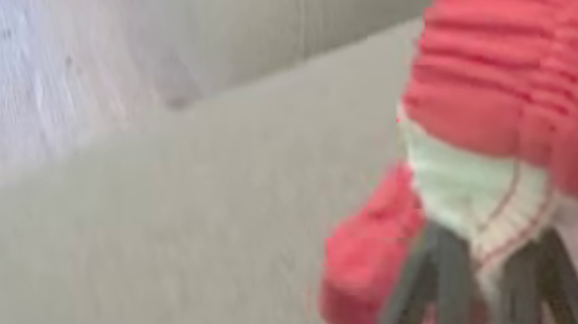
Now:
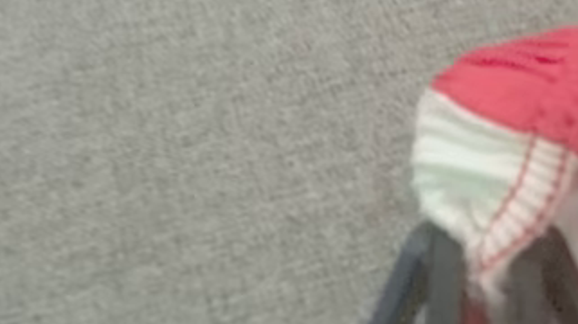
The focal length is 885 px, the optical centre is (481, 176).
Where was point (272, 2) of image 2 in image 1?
[141, 280]
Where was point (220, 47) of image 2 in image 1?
[114, 311]
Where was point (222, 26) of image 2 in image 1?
[114, 299]
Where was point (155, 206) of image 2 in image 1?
out of view
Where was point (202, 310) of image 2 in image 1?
out of view
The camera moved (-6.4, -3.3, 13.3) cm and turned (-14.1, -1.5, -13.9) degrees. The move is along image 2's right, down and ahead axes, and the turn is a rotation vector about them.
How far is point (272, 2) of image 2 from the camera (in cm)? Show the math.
Same point in image 1: (141, 280)
Lens distortion: small
Without the rotation = (141, 280) rotated by (14.1, 1.5, 13.9) degrees = (175, -19)
Parallax in x = 175 − 272 = -97 px
Pixels from centre = 175 − 481 = -306 px
Depth = (focal length × move right − pixels from centre × move ahead) / parallax = (885 × (-6.4) − (-306) × 13.3) / (-97) = (-5664 − (-4069.8)) / (-97) = -1594.2 / (-97) = 16.4 cm
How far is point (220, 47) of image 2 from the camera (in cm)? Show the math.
Same point in image 1: (114, 311)
Lens distortion: small
Without the rotation = (114, 311) rotated by (14.1, 1.5, 13.9) degrees = (144, 5)
Parallax in x = 144 − 220 = -76 px
Pixels from centre = 144 − 481 = -337 px
Depth = (focal length × move right − pixels from centre × move ahead) / parallax = (885 × (-6.4) − (-337) × 13.3) / (-76) = (-5664 − (-4482.1)) / (-76) = -1181.9 / (-76) = 15.6 cm
